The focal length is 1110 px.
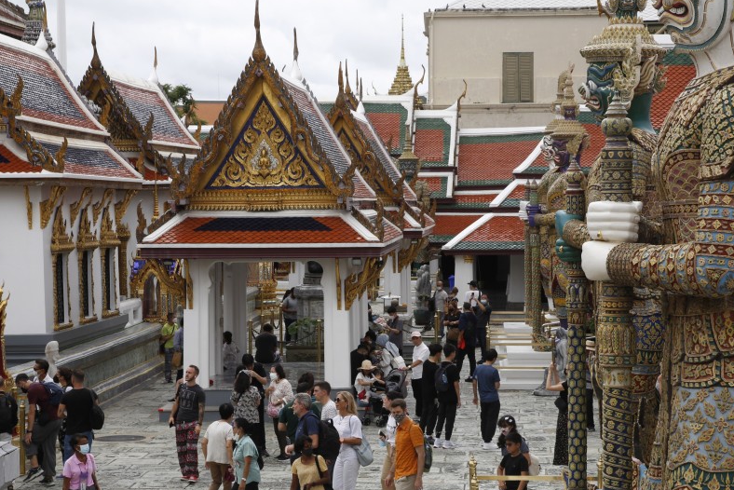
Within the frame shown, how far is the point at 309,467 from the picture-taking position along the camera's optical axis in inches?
385

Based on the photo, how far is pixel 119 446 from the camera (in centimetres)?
1546

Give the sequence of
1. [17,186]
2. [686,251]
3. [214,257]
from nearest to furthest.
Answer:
[686,251], [214,257], [17,186]

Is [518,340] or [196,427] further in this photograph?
[518,340]

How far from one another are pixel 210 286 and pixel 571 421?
1069 cm

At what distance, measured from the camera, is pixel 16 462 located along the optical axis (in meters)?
7.14

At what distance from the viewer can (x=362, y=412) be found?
1655 centimetres

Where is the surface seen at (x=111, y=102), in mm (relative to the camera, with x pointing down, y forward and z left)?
(-3324, 25973, 5945)

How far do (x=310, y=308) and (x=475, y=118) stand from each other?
27047 mm

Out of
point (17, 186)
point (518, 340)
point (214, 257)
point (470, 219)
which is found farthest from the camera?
point (470, 219)

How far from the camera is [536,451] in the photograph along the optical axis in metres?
14.6

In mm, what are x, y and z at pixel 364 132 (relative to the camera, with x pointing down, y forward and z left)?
(-2826, 28103, 59)

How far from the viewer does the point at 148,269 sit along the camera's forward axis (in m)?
23.7

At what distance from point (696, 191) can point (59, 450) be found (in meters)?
11.8

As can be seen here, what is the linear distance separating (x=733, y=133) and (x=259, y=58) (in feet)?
39.5

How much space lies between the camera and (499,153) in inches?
1523

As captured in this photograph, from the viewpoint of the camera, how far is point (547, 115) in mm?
51526

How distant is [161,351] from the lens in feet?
77.6

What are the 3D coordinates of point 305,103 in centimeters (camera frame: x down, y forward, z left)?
(-270, 2135, 118)

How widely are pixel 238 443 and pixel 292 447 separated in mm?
533

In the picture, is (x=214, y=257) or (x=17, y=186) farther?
(x=17, y=186)

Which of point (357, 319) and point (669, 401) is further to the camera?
point (357, 319)

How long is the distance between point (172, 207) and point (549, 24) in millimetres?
38680
